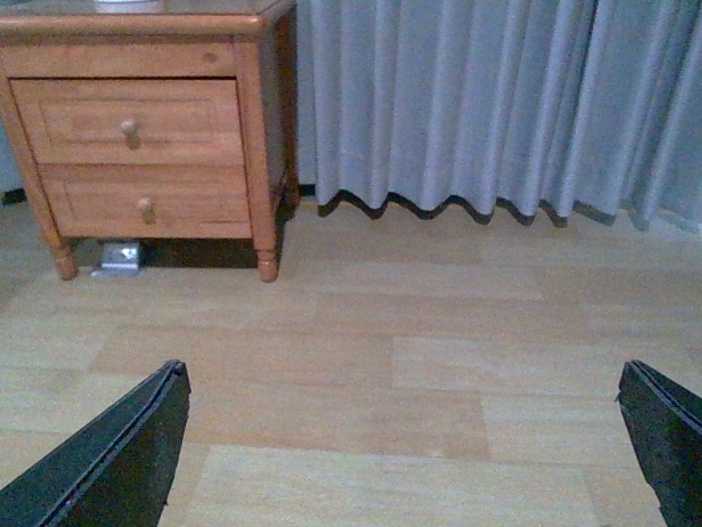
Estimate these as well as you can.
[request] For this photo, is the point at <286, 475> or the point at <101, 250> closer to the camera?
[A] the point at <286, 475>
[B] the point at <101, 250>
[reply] A
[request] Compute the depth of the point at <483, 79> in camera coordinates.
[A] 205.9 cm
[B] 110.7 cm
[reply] B
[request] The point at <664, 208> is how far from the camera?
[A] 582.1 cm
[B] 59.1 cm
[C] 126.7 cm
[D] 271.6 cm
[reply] C
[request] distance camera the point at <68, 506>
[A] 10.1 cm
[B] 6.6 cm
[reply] B
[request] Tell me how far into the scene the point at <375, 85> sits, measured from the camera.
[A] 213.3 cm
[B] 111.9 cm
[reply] B
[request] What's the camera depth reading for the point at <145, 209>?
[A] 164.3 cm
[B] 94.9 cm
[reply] B
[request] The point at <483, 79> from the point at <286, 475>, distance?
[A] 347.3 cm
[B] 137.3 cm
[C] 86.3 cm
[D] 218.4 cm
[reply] C
